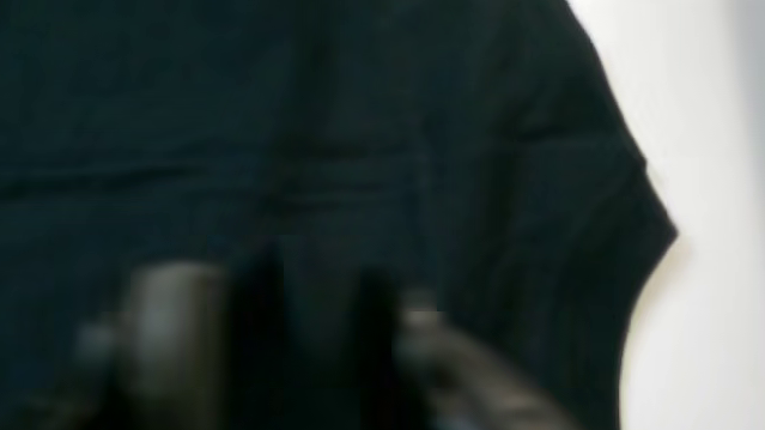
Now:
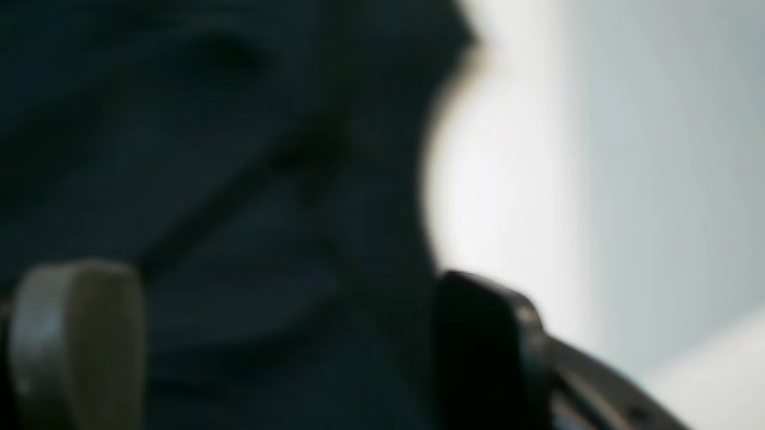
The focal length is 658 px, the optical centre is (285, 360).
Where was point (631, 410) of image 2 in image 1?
on the gripper
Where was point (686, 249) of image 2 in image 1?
out of view
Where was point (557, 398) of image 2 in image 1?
on the gripper
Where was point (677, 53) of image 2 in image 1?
out of view
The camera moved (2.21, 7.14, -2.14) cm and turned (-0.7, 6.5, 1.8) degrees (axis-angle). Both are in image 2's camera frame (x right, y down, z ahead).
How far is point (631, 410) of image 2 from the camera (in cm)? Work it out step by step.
Match in image 1: it moves with the camera, so can't triangulate
Estimated depth ≈ 7.8 cm
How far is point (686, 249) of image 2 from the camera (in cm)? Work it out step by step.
Match in image 1: out of view, so can't triangulate
Estimated depth ≈ 22.4 cm
